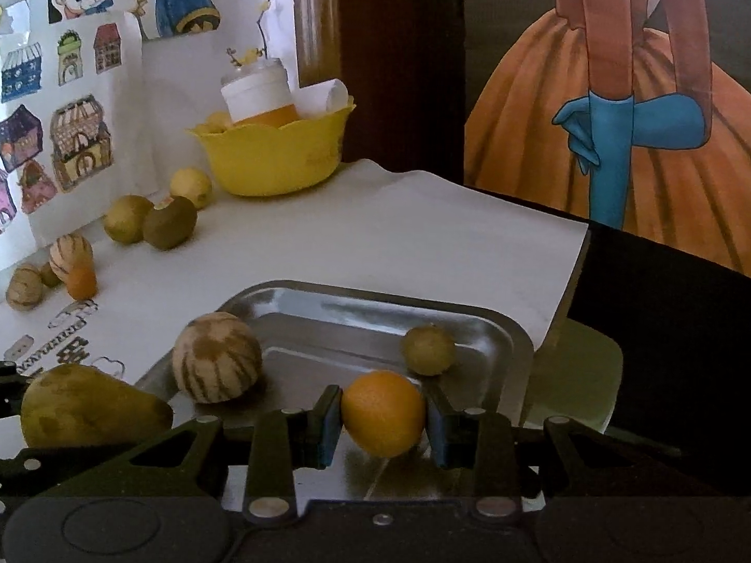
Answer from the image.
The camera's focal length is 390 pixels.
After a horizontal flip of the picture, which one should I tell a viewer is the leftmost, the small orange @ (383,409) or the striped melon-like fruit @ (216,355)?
the small orange

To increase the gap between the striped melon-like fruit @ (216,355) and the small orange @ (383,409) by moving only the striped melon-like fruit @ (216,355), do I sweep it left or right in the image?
left

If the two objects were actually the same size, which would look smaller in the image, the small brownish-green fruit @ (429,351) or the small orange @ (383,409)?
the small brownish-green fruit

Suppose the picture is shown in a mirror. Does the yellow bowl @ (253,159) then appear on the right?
yes

